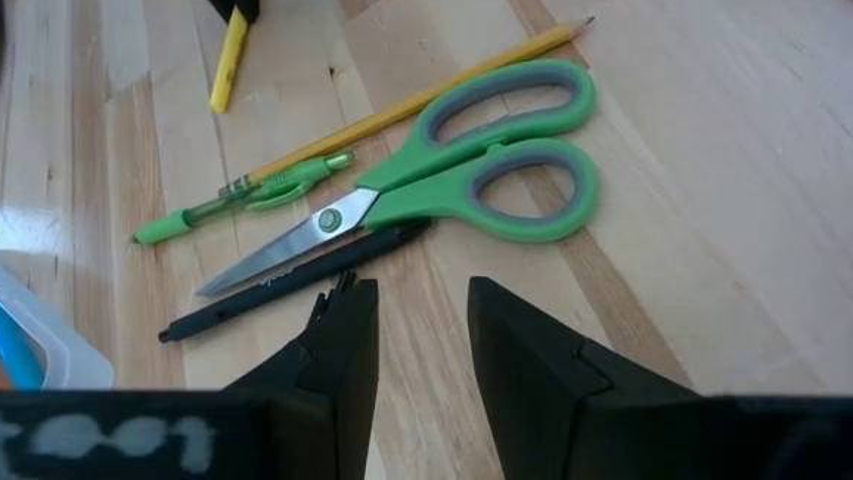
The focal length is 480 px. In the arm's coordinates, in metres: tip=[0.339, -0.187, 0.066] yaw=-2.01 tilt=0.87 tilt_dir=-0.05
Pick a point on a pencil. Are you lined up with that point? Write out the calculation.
Pencil: pixel (411, 104)
Where the gripper would land if lowered vertically: (495, 350)
Gap right in the picture ≈ -0.025 m
Gap up in the picture ≈ 0.108 m
Picture right, in the arm's axes = (cos(yaw), sin(yaw)) = (cos(-2.01), sin(-2.01)) = (-0.425, -0.905)
Picture up, in the arm's axes = (-sin(yaw), cos(yaw)) = (0.905, -0.425)
Move = gap right × picture right + gap up × picture up = -0.025 × (-0.425, -0.905) + 0.108 × (0.905, -0.425) = (0.108, -0.023) m
Target = tip + move = (0.339, -0.187) + (0.108, -0.023) = (0.447, -0.210) m
Distance to move = √(0.108² + (-0.023)²) = 0.110 m
Lined up (within 0.02 m)? 0.110 ≥ 0.02, so no
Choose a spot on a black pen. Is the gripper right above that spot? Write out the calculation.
Black pen: pixel (292, 281)
Where the gripper would land if lowered vertically: (495, 350)
Gap right in the picture ≈ -0.082 m
Gap up in the picture ≈ 0.033 m
Picture right, in the arm's axes = (cos(yaw), sin(yaw)) = (cos(-2.01), sin(-2.01)) = (-0.425, -0.905)
Picture up, in the arm's axes = (-sin(yaw), cos(yaw)) = (0.905, -0.425)
Move = gap right × picture right + gap up × picture up = -0.082 × (-0.425, -0.905) + 0.033 × (0.905, -0.425) = (0.065, 0.060) m
Target = tip + move = (0.339, -0.187) + (0.065, 0.060) = (0.404, -0.127) m
Distance to move = √(0.065² + 0.060²) = 0.088 m
Lined up (within 0.02 m)? 0.088 ≥ 0.02, so no
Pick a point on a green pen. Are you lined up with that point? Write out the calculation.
Green pen: pixel (241, 203)
Where the gripper would land if lowered vertically: (495, 350)
Gap right in the picture ≈ -0.118 m
Gap up in the picture ≈ 0.078 m
Picture right, in the arm's axes = (cos(yaw), sin(yaw)) = (cos(-2.01), sin(-2.01)) = (-0.425, -0.905)
Picture up, in the arm's axes = (-sin(yaw), cos(yaw)) = (0.905, -0.425)
Move = gap right × picture right + gap up × picture up = -0.118 × (-0.425, -0.905) + 0.078 × (0.905, -0.425) = (0.121, 0.074) m
Target = tip + move = (0.339, -0.187) + (0.121, 0.074) = (0.460, -0.113) m
Distance to move = √(0.121² + 0.074²) = 0.142 m
Lined up (within 0.02 m)? 0.142 ≥ 0.02, so no
